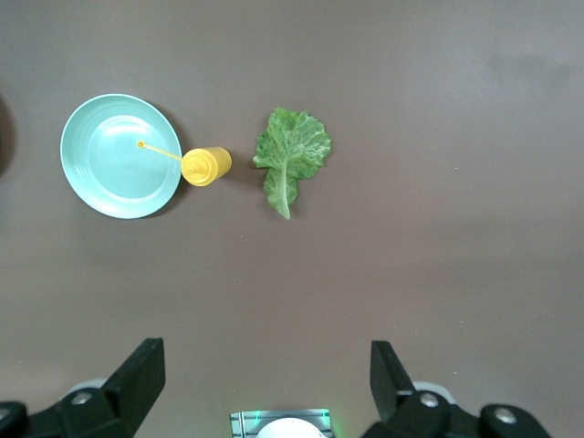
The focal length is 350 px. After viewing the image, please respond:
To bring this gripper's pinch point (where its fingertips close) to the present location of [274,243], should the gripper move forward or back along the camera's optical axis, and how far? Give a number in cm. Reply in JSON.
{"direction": "forward", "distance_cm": 45.8}

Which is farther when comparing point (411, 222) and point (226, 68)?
point (411, 222)

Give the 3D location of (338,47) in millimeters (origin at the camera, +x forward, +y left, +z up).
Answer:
(550, -70, 271)

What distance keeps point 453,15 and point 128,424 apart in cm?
64.3

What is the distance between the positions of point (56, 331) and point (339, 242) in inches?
22.13

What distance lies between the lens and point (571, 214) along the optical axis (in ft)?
1.97

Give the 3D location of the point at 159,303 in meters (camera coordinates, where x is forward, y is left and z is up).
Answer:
(0.649, 0.249, -0.153)

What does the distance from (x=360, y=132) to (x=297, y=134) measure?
10.5cm

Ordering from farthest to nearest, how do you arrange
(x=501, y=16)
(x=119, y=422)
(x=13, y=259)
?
(x=13, y=259) > (x=501, y=16) > (x=119, y=422)

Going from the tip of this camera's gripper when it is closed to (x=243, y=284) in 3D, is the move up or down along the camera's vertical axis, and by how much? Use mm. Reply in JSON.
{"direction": "down", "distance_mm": 55}

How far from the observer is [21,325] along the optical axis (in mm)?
663

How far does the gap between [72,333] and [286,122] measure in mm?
562

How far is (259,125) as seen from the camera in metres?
0.58

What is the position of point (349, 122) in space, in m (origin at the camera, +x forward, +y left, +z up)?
(0.575, -0.091, 0.160)

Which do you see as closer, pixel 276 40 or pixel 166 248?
pixel 276 40

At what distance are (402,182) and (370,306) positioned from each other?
231mm

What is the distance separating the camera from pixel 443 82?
1.831 ft

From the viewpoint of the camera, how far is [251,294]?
64.2 cm

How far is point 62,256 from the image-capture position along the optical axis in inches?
24.91

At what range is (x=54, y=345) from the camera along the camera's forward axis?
0.67m

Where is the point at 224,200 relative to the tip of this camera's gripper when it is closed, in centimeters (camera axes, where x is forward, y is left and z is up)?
(44.2, 11.0, 9.5)

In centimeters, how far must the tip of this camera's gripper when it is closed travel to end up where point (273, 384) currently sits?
58.1

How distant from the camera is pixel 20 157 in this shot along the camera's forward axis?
59.5cm

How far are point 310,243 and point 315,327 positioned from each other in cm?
16.2

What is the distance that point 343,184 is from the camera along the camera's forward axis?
23.52 inches

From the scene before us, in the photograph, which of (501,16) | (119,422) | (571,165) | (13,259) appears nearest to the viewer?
(119,422)

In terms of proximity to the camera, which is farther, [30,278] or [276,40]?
[30,278]
